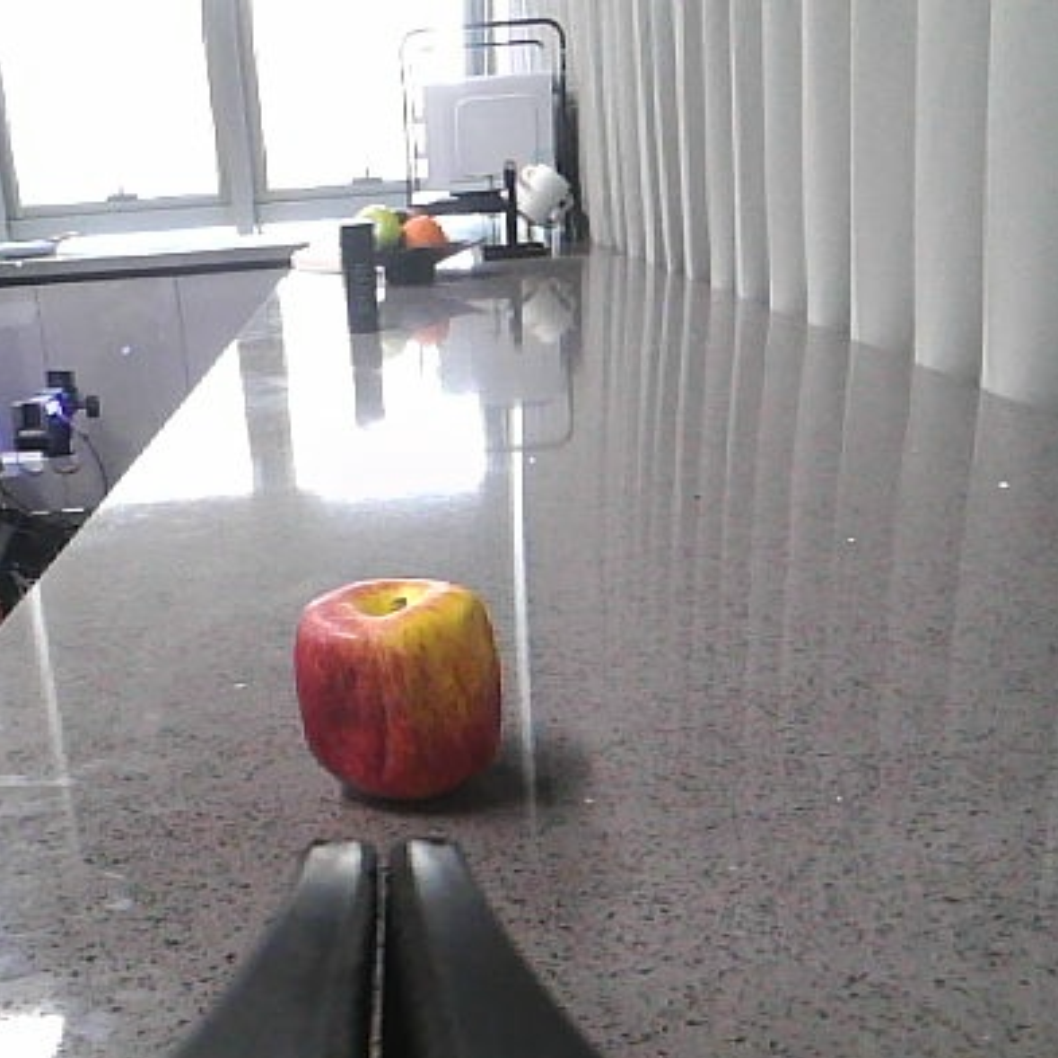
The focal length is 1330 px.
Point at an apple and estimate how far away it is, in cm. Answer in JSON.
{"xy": [394, 652], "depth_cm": 41.1}
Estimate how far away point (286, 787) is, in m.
0.46
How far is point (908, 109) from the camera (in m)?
1.19
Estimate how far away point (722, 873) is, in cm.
38.1
